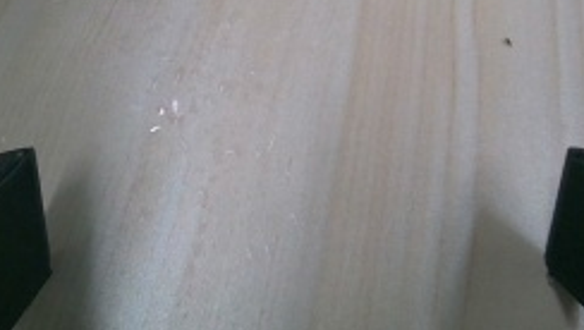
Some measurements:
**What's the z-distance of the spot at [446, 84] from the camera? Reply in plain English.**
Maybe 4.6 inches.

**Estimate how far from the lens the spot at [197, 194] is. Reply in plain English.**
Somewhere near 4.0 inches.

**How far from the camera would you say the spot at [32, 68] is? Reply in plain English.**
Looks like 4.4 inches.

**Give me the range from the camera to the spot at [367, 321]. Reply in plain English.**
3.8 inches or so.

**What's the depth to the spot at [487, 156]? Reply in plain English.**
Somewhere near 4.4 inches.

